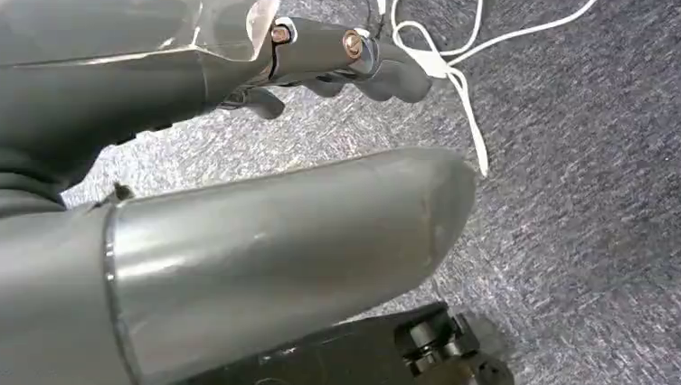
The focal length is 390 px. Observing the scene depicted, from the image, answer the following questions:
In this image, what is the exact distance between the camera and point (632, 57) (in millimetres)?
577

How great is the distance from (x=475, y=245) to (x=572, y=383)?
213 millimetres

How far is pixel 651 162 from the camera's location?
53.7 centimetres

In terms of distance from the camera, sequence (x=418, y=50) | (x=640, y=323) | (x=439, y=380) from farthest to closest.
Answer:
(x=418, y=50), (x=640, y=323), (x=439, y=380)

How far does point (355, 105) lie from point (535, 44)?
319 mm

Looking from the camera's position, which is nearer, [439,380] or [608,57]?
[439,380]

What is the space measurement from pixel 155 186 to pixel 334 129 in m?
0.51

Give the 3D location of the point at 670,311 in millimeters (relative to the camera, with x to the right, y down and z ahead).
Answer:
(403, 146, 493)

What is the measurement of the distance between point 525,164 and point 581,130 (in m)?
0.09

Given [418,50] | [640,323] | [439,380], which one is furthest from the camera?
[418,50]

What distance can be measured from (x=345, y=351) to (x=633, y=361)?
495mm

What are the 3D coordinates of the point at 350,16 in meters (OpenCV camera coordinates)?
(0.020, -0.367, 0.816)

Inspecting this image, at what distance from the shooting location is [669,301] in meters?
0.49

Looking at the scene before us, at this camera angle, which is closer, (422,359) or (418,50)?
(422,359)

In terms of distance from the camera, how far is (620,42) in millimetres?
588

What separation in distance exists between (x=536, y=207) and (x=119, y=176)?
1.00 m

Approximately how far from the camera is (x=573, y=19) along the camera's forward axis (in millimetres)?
623

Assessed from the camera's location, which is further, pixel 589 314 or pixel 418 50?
pixel 418 50

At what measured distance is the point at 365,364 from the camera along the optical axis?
18.6 cm

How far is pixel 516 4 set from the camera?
0.67 m

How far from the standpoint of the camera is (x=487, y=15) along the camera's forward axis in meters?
0.69

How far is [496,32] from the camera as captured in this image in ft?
2.21

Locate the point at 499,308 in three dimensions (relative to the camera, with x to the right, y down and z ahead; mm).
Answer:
(229, 168, 574)
